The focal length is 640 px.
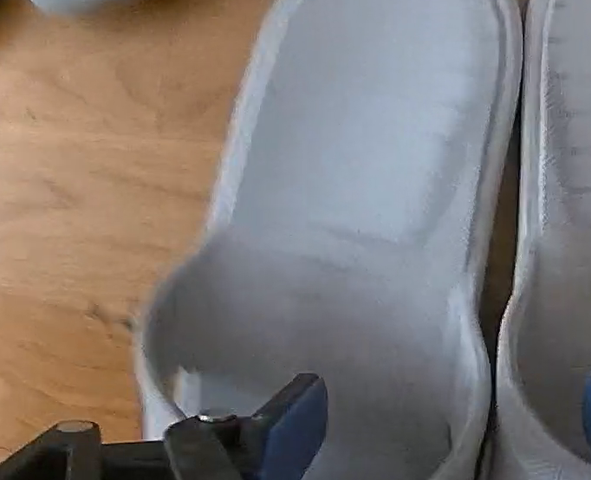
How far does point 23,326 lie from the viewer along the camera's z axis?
25.8 centimetres

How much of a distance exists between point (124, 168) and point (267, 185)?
0.077 meters

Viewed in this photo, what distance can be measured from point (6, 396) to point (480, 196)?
0.219m

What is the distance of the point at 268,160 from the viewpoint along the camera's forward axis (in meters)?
0.195

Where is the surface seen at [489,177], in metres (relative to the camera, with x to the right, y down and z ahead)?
(0.056, -0.018, 0.181)

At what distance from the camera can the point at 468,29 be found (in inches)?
7.11

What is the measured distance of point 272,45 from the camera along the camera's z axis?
0.645 ft

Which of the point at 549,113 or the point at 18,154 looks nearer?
the point at 549,113

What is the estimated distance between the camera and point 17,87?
0.839ft

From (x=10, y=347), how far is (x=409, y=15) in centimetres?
21.0

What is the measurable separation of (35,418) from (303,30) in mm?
194

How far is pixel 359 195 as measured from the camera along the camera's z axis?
189 mm

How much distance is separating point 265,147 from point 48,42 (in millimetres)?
125

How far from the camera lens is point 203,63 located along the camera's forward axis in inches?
9.17

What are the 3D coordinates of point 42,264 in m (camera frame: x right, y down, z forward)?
(-0.107, 0.010, 0.254)

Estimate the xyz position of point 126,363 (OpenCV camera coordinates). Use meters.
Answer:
(-0.068, 0.047, 0.244)

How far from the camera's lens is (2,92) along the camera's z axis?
258 mm

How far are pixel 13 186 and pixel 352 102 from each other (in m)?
0.155

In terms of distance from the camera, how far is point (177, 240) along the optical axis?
9.23 inches

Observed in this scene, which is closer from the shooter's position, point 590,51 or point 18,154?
point 590,51
